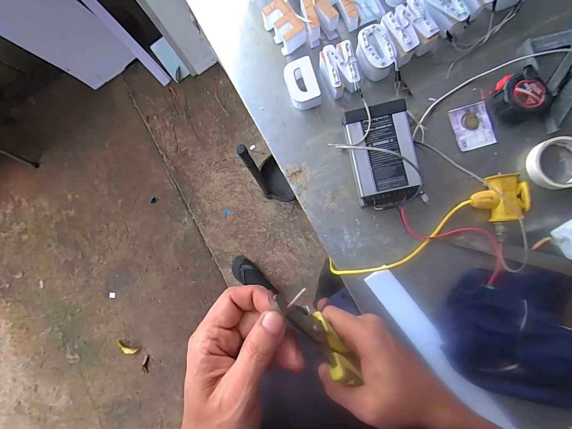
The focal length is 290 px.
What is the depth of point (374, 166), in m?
0.519
